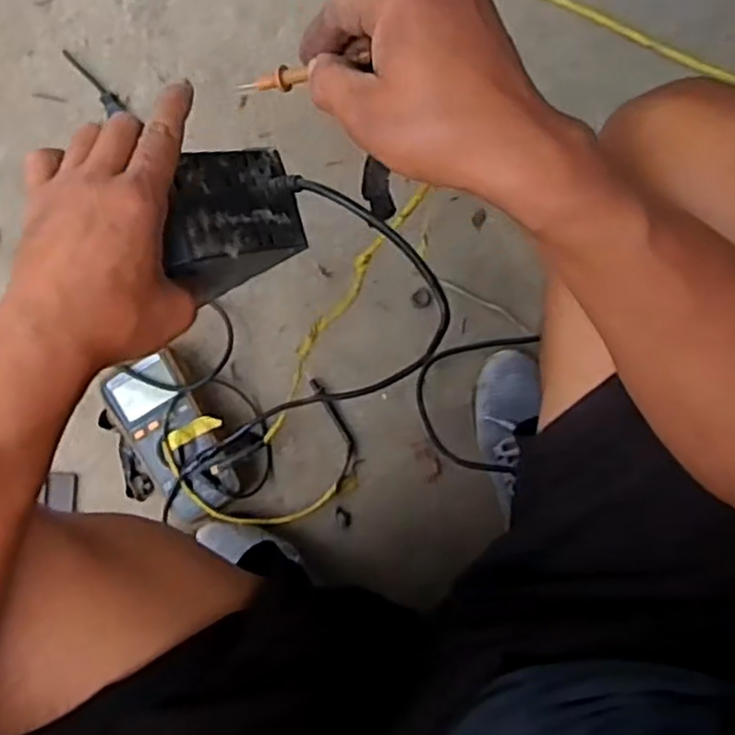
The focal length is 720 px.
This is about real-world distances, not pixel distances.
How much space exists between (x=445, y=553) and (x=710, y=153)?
0.478m

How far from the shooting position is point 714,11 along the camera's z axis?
2.352 ft

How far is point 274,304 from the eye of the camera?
761 mm

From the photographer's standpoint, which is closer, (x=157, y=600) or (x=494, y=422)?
(x=157, y=600)

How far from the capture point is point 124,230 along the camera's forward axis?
342 mm

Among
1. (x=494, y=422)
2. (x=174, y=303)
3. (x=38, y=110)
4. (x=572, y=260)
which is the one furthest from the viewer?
(x=38, y=110)

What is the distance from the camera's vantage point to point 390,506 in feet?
2.409

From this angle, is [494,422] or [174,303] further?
[494,422]

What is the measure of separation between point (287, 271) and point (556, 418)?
0.389m

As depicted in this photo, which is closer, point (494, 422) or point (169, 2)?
point (494, 422)

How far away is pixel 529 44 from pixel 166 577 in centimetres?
67.0

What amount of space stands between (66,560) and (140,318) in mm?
123

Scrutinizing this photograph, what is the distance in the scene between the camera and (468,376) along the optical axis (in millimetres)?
739

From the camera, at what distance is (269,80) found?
1.230ft

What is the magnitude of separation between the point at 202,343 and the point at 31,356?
46.0 centimetres

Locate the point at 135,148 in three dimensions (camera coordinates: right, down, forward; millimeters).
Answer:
(-117, -111, 363)

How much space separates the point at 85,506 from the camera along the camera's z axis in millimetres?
751

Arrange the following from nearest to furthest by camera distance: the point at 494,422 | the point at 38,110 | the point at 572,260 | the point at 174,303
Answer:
the point at 572,260, the point at 174,303, the point at 494,422, the point at 38,110

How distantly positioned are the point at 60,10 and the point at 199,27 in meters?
0.159

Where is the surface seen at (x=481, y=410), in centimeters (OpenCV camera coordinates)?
(11.3, 4.3, 71.2)

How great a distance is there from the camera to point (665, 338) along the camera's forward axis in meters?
0.329

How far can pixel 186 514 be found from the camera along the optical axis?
0.715 meters

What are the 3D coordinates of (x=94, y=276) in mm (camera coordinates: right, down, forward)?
(-127, -42, 335)
